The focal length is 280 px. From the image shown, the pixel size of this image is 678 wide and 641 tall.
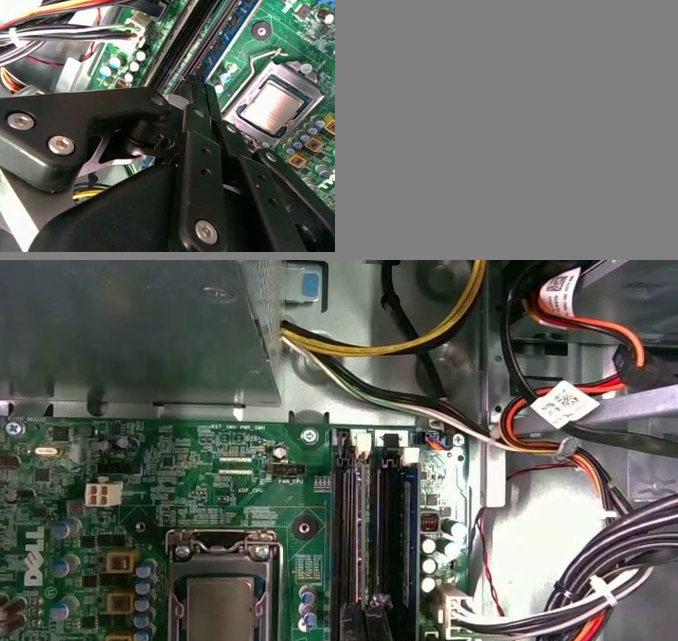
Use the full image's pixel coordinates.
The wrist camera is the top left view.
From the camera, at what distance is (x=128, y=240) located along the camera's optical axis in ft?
0.21

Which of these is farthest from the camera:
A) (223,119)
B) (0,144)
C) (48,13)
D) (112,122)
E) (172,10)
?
(223,119)

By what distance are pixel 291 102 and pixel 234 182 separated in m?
0.11

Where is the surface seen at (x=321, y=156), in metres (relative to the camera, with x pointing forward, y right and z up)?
(0.214, 0.118, -0.023)

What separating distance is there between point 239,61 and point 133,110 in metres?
0.10

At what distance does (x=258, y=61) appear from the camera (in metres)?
0.18

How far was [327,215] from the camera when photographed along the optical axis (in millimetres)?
99

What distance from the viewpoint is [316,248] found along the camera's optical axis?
95 mm

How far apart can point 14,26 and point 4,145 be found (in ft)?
0.29

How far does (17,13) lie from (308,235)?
223mm

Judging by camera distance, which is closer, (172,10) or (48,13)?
(48,13)

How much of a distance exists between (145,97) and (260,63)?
9.8cm

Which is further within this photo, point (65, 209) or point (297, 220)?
point (297, 220)

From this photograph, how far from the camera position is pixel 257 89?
187 millimetres

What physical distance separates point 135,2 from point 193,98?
55mm

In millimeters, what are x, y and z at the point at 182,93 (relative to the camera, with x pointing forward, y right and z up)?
(164, 9, 19)

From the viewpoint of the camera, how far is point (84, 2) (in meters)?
0.13

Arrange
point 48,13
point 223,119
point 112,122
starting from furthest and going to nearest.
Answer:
point 223,119 > point 48,13 > point 112,122

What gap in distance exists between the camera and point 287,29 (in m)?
0.17

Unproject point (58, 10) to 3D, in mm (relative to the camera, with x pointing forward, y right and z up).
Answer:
(129, -51, 53)

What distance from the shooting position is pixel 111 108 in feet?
0.33

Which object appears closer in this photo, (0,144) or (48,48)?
(0,144)

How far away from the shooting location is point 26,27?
5.27 inches
